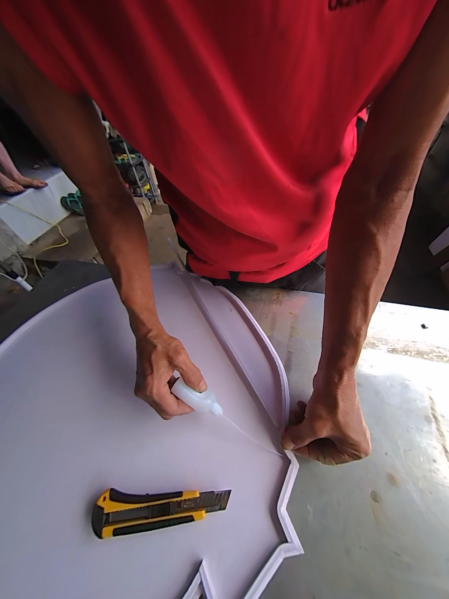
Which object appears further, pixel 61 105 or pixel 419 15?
pixel 61 105

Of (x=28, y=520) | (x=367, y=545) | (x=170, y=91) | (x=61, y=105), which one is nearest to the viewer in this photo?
(x=170, y=91)

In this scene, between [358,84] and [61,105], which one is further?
[61,105]

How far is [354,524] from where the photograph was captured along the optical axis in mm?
246

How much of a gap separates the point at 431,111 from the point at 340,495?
415mm

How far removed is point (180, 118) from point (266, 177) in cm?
9.8

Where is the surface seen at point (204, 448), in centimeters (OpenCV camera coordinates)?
(-2.9, 21.5, 29.8)

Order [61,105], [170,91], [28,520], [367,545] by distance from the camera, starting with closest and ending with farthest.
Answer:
1. [170,91]
2. [61,105]
3. [367,545]
4. [28,520]

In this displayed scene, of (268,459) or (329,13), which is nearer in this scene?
(329,13)

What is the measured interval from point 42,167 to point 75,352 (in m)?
2.351

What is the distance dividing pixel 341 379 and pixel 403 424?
0.522 feet

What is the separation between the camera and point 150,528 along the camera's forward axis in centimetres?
24.4

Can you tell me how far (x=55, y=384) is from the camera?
40.8 cm

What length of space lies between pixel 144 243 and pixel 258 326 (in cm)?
25.7

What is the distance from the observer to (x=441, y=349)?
0.364 metres

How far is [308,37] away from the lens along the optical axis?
135mm

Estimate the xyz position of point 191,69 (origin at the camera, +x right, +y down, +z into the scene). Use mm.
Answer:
(-23, -161, 144)

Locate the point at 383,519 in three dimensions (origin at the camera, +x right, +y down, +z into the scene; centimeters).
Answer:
(19.0, 26.1, 24.6)

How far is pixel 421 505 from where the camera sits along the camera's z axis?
0.821 feet

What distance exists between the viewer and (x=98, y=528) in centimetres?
24.6

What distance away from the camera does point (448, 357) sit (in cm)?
35.5

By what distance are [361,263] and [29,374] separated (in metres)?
0.604

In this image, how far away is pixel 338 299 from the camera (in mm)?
266
